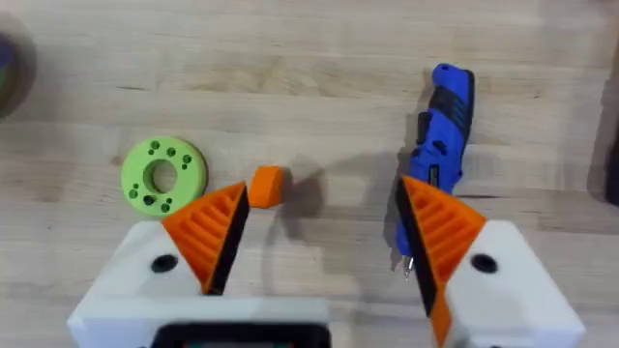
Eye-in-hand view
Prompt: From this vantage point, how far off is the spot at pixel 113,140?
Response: 406 mm

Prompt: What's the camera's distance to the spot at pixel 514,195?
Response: 390 mm

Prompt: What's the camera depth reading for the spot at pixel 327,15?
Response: 407 mm

